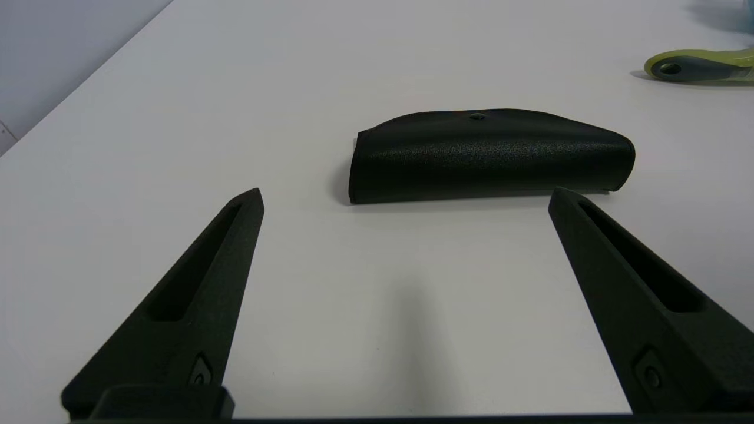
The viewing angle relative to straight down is 44°.
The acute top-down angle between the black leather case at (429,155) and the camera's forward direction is 87°.
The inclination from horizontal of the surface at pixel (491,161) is 48°.
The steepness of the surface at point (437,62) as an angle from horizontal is 0°.
